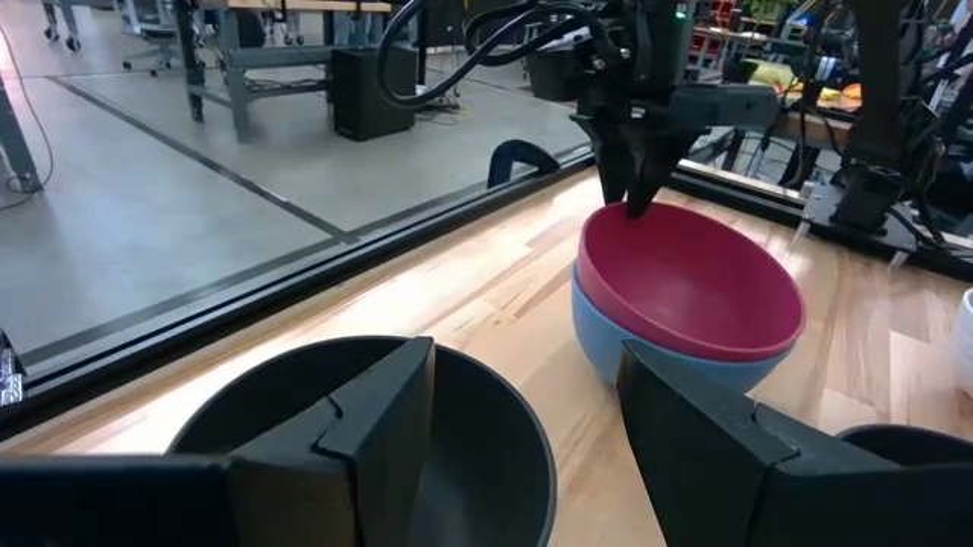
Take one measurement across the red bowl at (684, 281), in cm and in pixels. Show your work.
Actual size ~ 14.5 cm
Opposite edges: (581, 240), (801, 328)
Size in the image = sqrt((801 - 581)**2 + (328 - 240)**2) = 237 px
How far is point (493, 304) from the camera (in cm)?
42.4
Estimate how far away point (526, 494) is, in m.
0.220
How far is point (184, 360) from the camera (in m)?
0.324
